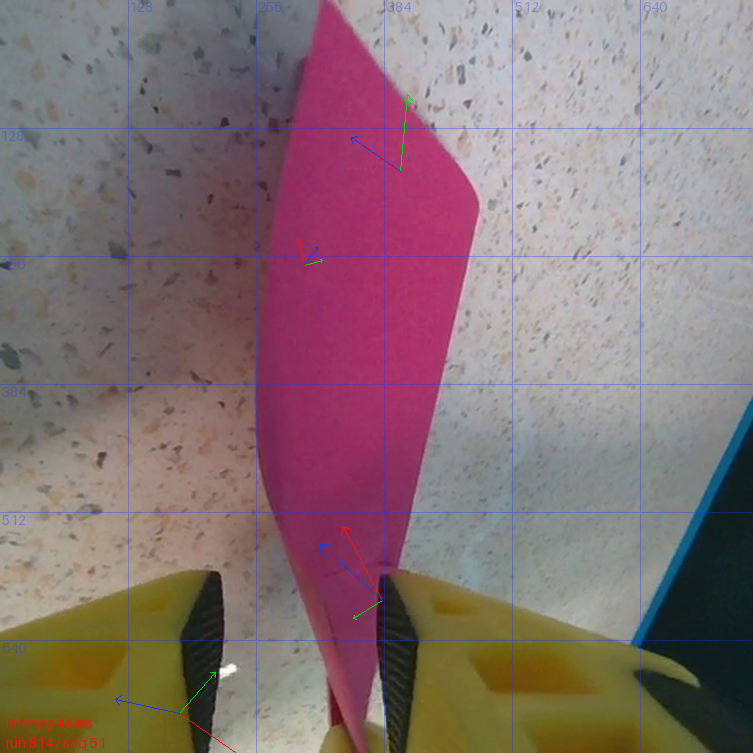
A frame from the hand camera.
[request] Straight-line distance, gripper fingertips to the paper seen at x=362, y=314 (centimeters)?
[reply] 8 cm.
